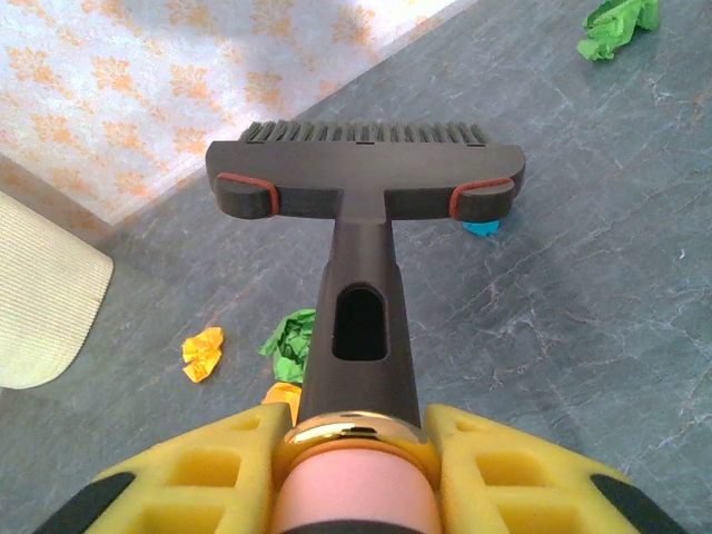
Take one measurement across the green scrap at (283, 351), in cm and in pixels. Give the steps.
Physical span ≈ 5.0 cm
Opposite edges: (278, 381), (291, 314)
Apparent span = √((291 - 278)² + (381 - 314)²) = 68 px
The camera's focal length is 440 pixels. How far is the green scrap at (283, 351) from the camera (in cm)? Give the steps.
Distance from the camera = focal length · physical span / apparent span = 440 · 5.0 / 68 = 32.4 cm
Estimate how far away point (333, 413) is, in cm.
7.7
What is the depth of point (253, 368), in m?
0.374
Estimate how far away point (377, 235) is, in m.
0.138
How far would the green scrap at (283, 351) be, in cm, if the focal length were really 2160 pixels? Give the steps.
Distance from the camera = focal length · physical span / apparent span = 2160 · 5.0 / 68 = 158.8 cm
